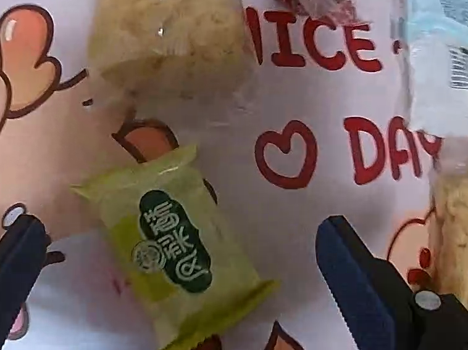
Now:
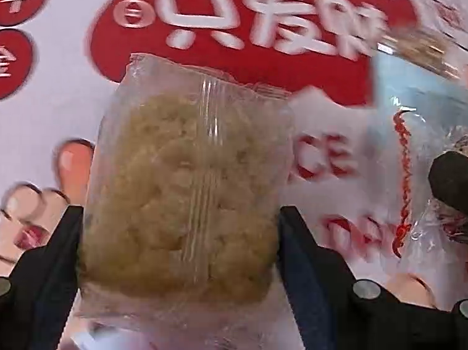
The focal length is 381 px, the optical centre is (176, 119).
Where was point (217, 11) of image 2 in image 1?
out of view
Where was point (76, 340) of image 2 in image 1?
hidden
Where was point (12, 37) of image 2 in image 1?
out of view
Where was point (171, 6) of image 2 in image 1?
out of view
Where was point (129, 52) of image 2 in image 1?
out of view
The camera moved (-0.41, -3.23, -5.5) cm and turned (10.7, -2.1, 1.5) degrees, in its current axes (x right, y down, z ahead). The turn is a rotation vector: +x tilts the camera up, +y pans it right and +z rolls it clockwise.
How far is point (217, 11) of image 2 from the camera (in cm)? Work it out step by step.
In image 1: out of view, so can't triangulate
Depth ≈ 29.1 cm
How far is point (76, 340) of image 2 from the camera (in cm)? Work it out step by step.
In image 1: hidden, so can't triangulate
Depth ≈ 16.9 cm
